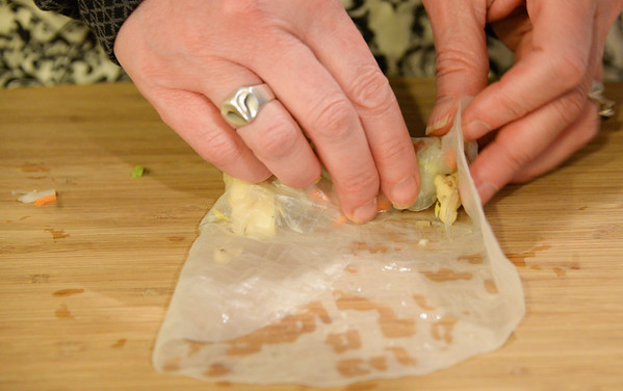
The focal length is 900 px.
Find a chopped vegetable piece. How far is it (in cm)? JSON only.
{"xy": [35, 196], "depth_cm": 47.7}
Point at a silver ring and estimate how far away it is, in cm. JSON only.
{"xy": [245, 104], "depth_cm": 39.8}
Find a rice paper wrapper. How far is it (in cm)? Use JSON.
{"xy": [337, 289], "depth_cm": 40.8}
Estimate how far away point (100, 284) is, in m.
0.414
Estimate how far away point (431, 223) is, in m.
0.450
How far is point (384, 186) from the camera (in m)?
0.438
